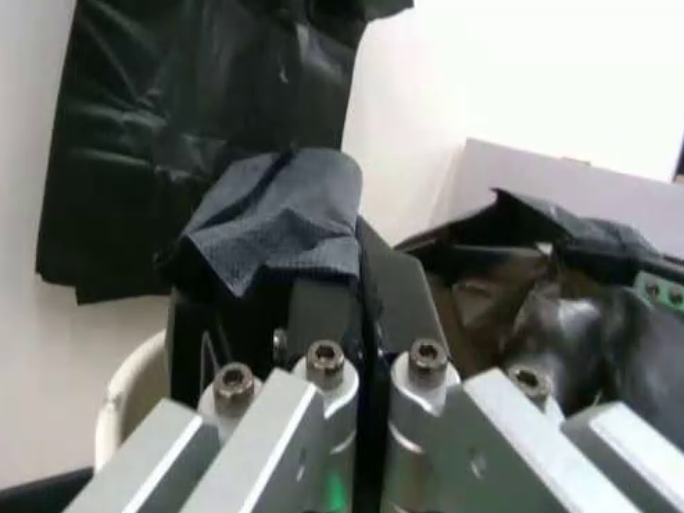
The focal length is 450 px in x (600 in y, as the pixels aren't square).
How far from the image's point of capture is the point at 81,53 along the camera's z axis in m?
0.357

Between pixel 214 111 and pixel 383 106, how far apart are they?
31.2 cm

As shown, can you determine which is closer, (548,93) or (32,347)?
(32,347)

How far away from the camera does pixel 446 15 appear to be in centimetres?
72.7

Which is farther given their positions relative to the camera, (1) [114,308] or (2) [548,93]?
(2) [548,93]

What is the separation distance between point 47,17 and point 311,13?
24.7cm

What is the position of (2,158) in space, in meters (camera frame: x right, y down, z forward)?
(-0.293, -0.063, 0.364)

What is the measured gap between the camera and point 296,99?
47.7cm

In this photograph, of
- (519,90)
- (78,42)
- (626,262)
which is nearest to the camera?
(626,262)

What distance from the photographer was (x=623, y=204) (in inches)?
25.42

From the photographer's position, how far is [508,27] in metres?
0.853

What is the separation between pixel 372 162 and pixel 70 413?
0.464 metres

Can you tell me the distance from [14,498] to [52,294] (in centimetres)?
16.1

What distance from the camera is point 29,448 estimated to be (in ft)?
1.406

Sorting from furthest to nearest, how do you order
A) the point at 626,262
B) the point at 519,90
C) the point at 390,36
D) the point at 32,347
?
the point at 519,90 → the point at 390,36 → the point at 32,347 → the point at 626,262

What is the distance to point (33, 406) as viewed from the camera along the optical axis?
422 millimetres

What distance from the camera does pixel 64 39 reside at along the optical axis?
0.377 m

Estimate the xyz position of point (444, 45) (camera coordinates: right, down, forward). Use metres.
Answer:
(0.167, -0.258, 0.740)

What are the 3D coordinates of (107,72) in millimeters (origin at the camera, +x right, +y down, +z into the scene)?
(-203, -119, 372)

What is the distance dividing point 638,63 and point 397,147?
102.7 centimetres

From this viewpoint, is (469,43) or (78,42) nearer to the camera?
(78,42)

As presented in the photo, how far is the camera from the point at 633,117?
4.572 ft

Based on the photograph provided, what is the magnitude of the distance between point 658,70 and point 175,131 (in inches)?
61.52
